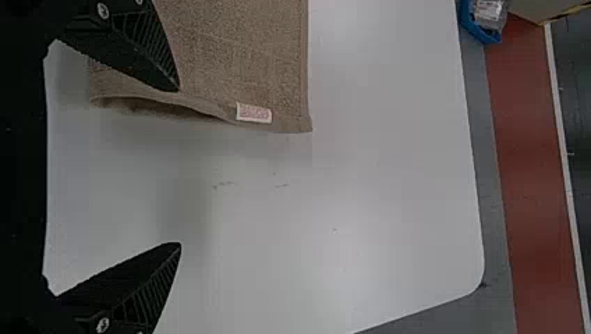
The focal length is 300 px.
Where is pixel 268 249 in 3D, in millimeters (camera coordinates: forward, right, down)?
(244, -26, 68)

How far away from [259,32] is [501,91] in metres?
2.209

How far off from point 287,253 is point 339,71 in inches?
7.03

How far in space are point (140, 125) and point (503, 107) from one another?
229.4 centimetres

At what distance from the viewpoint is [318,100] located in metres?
0.282

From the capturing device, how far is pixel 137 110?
0.685ft

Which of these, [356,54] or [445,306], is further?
[445,306]

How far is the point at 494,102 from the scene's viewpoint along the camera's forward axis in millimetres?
1905

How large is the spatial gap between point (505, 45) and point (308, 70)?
2375 mm

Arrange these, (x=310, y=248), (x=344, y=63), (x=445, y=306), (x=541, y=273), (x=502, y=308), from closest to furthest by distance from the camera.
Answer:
(x=310, y=248) < (x=344, y=63) < (x=445, y=306) < (x=502, y=308) < (x=541, y=273)

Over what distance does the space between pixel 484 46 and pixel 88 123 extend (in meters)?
2.296

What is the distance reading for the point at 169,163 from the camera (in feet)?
0.706

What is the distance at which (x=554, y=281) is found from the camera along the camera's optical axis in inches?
79.44

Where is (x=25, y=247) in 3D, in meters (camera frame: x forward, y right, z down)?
(0.089, -0.081, 0.024)

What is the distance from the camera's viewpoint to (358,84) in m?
0.306

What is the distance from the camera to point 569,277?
2.123 metres

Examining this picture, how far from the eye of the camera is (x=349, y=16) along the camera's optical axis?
1.017 feet

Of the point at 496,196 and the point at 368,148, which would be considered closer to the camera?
the point at 368,148

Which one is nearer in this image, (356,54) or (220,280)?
(220,280)

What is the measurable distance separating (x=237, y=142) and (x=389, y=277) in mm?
199

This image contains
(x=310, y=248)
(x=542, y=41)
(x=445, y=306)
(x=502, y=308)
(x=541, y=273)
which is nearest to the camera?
(x=310, y=248)

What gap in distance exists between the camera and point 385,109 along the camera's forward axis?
0.320m

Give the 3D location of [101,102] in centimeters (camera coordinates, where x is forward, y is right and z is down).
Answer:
(19.9, -13.2, -4.2)
